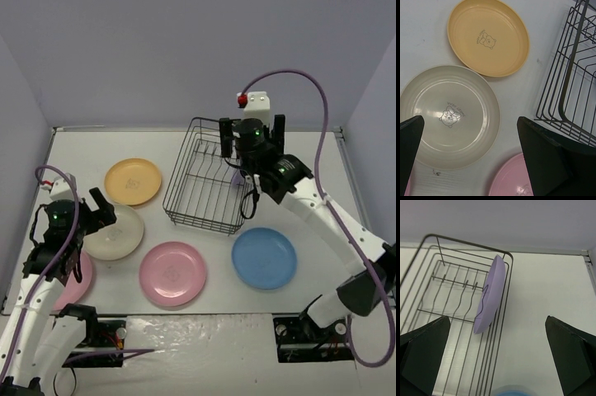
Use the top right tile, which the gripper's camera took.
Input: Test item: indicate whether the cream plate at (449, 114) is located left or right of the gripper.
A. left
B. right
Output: A.
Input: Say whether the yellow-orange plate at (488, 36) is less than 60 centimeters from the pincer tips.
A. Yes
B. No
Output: A.
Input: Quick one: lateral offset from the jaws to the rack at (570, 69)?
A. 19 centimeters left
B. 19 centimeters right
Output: B.
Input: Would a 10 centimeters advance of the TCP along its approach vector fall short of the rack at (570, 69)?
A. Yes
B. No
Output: A.
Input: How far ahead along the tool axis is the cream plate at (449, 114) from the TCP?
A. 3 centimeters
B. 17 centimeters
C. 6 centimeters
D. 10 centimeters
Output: D.
